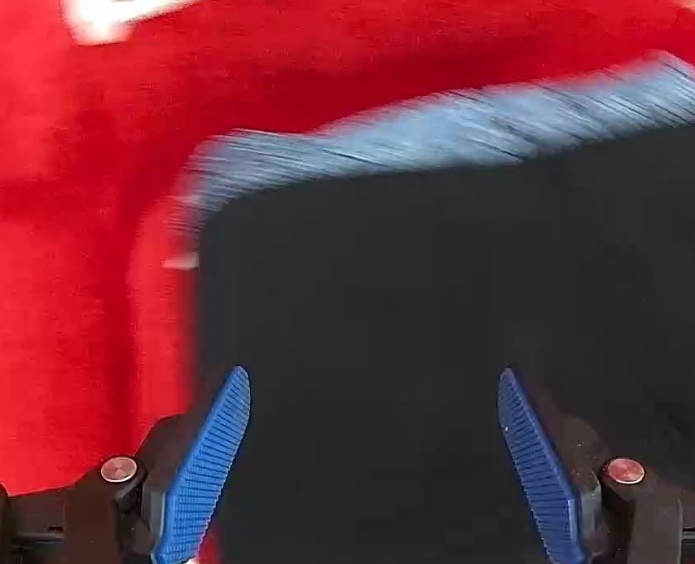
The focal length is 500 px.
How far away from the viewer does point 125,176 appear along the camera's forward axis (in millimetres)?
293

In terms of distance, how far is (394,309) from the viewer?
0.201 m

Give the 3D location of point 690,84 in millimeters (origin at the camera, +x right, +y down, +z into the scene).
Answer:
(182, -102, 206)

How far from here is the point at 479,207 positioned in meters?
0.211

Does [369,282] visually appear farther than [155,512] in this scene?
Yes

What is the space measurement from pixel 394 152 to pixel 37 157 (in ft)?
0.693

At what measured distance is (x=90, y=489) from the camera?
0.072m

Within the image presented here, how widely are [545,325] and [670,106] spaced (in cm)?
13.5

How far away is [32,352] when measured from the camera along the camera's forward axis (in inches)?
11.12

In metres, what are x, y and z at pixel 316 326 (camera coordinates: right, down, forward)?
(-0.012, 0.018, 0.201)

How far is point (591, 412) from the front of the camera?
179 mm

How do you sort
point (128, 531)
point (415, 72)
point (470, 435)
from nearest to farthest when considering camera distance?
point (128, 531) < point (470, 435) < point (415, 72)

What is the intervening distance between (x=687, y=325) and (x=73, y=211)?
0.367 m

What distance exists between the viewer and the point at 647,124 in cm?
20.7

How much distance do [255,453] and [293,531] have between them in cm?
3.4

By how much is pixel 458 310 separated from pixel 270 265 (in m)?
0.081

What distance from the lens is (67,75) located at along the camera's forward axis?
0.707ft

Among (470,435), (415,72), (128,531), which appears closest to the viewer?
(128,531)

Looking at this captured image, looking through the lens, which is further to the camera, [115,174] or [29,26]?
[115,174]

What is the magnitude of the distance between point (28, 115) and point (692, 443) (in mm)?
362

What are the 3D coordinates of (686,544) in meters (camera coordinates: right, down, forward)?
(0.054, 0.045, 0.061)

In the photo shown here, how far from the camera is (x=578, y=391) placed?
0.183 meters

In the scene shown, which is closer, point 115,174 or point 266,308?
point 266,308
